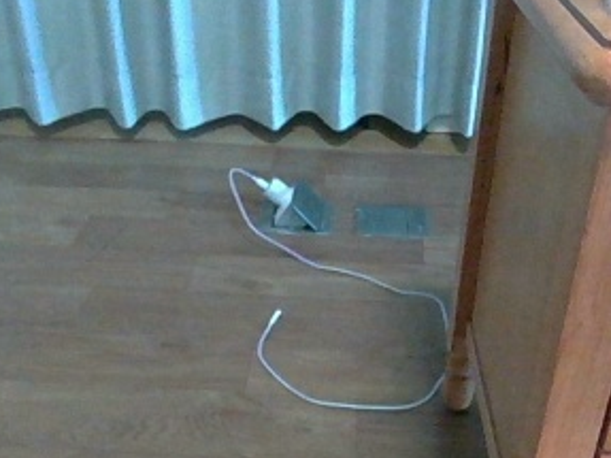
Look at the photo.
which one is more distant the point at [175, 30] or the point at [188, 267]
point at [175, 30]
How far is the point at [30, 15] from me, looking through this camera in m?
1.63
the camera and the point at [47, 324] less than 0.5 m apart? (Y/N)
N
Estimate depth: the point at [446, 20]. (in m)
1.67
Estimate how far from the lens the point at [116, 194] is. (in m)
1.50
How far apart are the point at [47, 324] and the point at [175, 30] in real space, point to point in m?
0.71
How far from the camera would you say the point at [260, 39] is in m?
1.68
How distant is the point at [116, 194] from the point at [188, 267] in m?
0.30
